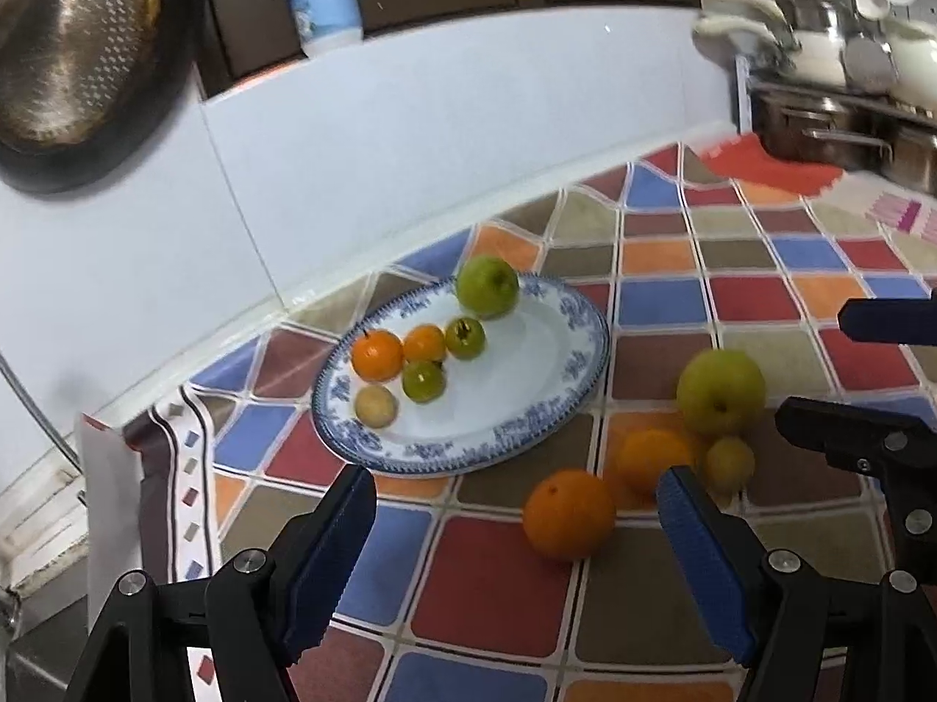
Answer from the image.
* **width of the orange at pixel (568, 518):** 4.0 centimetres.
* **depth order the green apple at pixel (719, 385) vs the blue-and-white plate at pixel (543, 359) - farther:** The blue-and-white plate.
